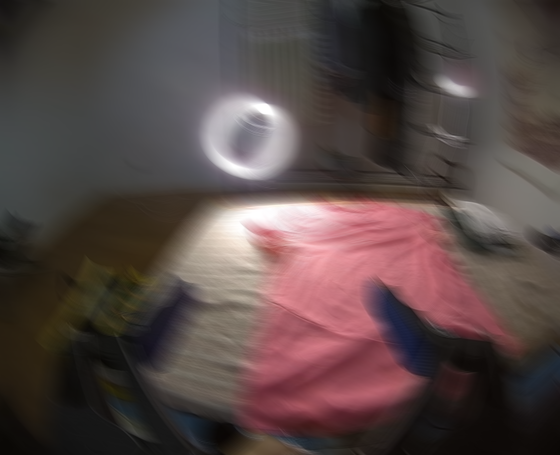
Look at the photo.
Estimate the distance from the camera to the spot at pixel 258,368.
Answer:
25.1 centimeters
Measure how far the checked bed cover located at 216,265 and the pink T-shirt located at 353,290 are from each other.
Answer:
30.0 centimeters
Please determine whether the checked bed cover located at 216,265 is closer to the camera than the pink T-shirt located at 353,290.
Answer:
No
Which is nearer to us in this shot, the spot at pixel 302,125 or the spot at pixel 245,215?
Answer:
The spot at pixel 245,215
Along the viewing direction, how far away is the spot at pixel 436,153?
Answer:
138.9 centimeters
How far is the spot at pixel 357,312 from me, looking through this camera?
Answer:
32.3 centimeters
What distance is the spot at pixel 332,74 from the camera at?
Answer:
78.7 centimeters
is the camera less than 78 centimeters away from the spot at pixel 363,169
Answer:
No
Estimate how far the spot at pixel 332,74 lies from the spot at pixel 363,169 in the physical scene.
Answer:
70.4 centimeters
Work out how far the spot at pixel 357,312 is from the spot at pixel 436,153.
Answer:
173.9 centimeters
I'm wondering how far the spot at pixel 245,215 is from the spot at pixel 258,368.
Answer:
48.9 centimeters
